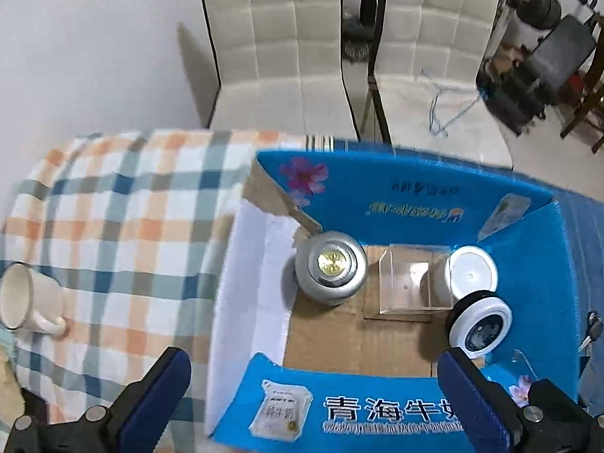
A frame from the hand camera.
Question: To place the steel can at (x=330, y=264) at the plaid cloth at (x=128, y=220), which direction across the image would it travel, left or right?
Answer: left

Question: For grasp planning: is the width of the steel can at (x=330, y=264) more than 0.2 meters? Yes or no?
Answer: No.

